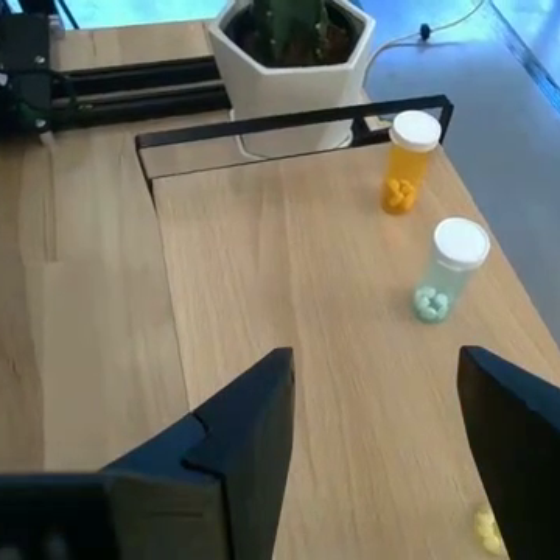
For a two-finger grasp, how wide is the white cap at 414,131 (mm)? approximately 26 mm
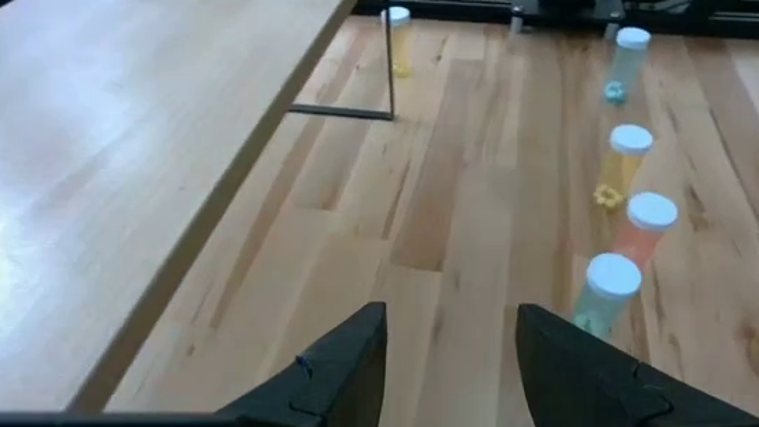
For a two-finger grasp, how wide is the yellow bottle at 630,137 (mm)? approximately 23 mm
